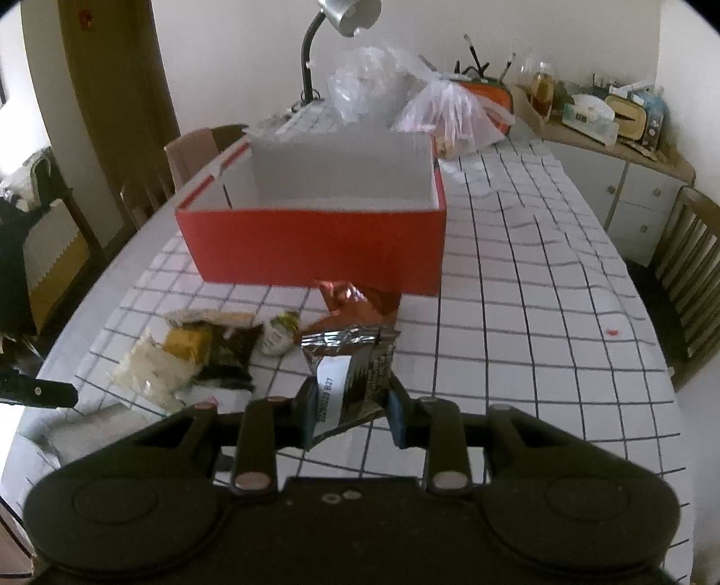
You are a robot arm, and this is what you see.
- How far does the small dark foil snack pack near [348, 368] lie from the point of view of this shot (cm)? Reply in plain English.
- Relative to the camera, the small dark foil snack pack near [348, 368] sits at a depth of 12.3 cm.
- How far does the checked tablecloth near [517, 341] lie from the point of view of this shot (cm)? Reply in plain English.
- Relative to the camera, the checked tablecloth near [517, 341] sits at a depth of 30.2 cm.
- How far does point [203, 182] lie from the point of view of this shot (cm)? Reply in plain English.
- Relative to the camera, point [203, 182] sits at a depth of 35.9 cm.
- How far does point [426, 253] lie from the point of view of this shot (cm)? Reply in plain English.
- Relative to the camera, point [426, 253] sits at a depth of 30.5 cm.
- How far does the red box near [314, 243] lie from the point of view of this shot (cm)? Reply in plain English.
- Relative to the camera, the red box near [314, 243] sits at a depth of 31.4 cm.
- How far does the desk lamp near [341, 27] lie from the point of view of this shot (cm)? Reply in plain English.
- Relative to the camera, the desk lamp near [341, 27] sits at a depth of 59.8 cm.
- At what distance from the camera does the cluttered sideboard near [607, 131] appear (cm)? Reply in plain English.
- The distance between the camera and the cluttered sideboard near [607, 131] comes out to 63.4 cm.
